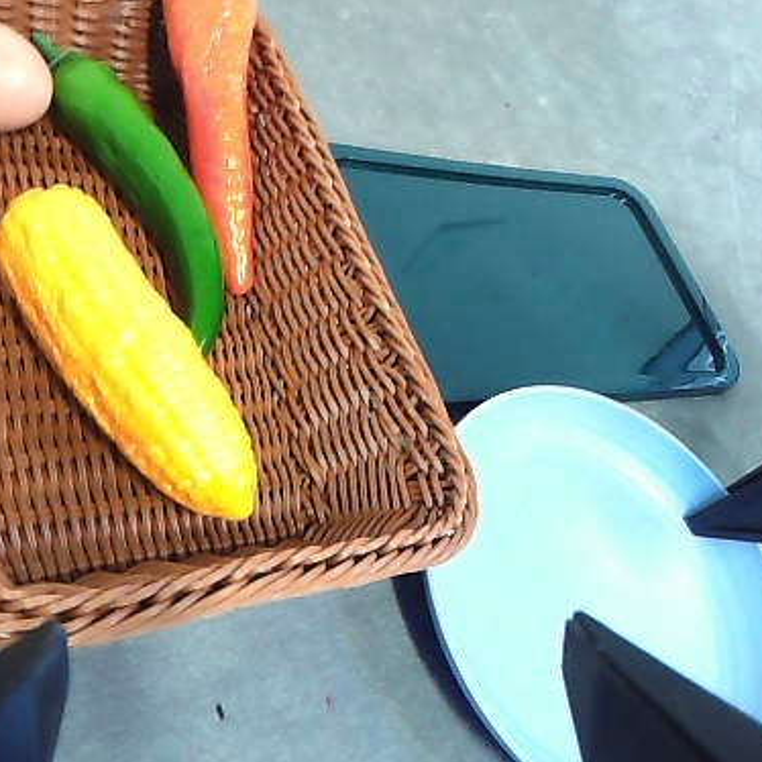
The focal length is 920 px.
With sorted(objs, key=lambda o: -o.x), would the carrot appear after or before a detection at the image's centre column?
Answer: After.
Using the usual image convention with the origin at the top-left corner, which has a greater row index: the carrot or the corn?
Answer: The corn.
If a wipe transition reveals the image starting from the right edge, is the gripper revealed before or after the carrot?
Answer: Before.
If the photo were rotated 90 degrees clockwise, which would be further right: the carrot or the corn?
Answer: The carrot.
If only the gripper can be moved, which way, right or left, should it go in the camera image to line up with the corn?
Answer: Left.
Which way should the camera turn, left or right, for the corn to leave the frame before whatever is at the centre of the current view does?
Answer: Right.
